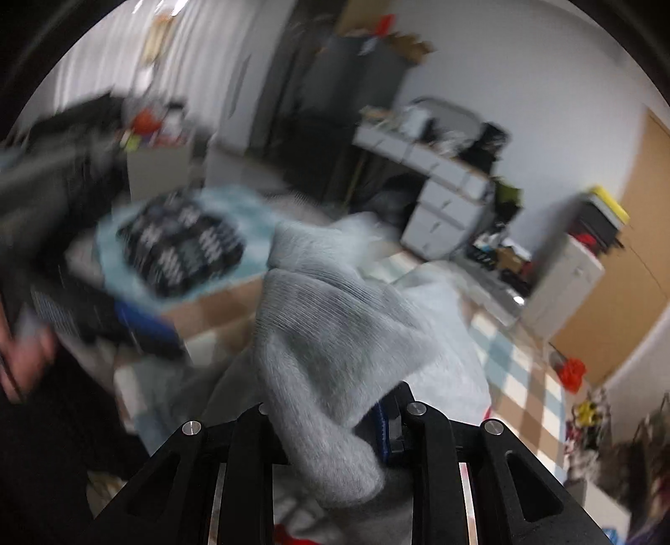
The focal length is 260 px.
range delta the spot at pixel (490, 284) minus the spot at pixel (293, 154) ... -0.76 m
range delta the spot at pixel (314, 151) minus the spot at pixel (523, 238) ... 0.27 m
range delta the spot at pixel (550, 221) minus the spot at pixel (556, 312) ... 0.24 m
